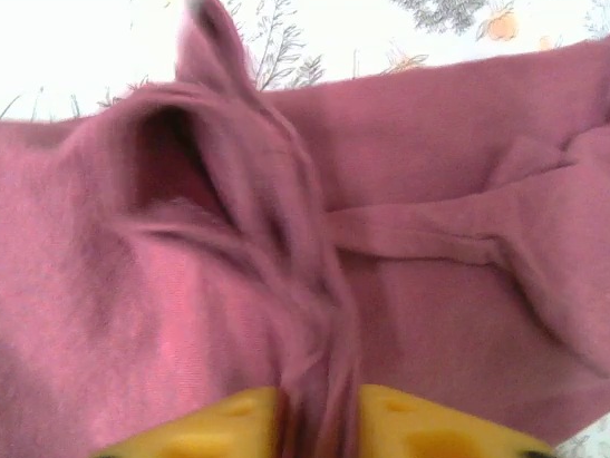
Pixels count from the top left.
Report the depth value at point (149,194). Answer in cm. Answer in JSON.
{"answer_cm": 11.8}
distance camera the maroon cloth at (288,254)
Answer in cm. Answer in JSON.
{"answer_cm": 11.9}
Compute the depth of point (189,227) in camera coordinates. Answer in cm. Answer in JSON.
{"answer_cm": 11.6}
